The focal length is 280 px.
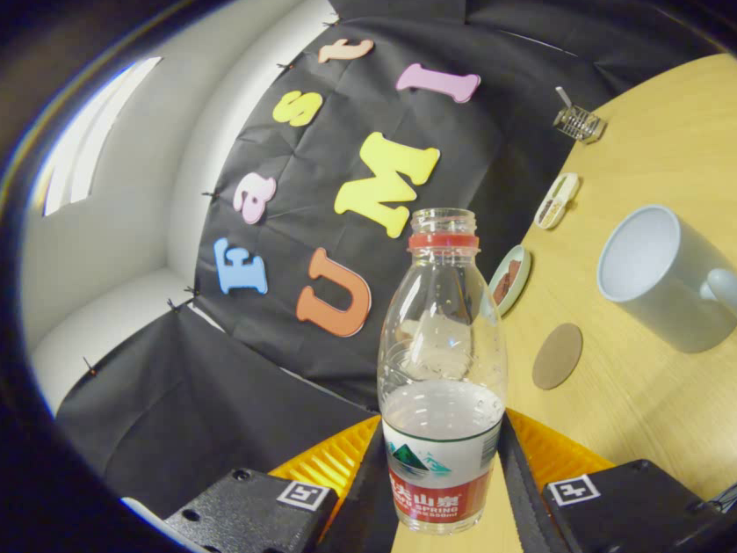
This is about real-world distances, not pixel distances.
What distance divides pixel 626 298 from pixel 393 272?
83.3cm

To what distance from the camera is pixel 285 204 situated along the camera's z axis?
1048 millimetres

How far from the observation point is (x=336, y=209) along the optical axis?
3.199 feet

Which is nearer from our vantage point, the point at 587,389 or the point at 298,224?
the point at 587,389

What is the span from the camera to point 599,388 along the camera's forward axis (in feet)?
0.59

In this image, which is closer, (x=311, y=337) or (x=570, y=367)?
(x=570, y=367)

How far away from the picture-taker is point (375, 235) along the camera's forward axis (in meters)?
0.94

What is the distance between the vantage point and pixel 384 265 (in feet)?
3.10

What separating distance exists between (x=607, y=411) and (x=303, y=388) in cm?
100.1

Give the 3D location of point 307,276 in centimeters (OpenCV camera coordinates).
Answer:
(-23.0, -0.2, 104.9)

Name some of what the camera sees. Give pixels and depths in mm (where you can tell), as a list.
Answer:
- grey mug (663, 279): 82 mm
- round brown coaster (558, 354): 284 mm
- small dish (510, 279): 590 mm
- wooden table (703, 150)
- clear plastic bottle (441, 345)

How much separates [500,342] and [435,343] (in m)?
0.03

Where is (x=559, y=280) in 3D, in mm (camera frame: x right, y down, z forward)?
(311, 2, 389)

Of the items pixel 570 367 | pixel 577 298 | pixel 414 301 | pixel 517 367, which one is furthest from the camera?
pixel 517 367

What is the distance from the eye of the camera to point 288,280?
108.2 centimetres

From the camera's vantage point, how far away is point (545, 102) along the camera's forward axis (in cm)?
65.2

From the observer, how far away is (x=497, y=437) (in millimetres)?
91

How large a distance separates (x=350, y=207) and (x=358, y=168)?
164 mm
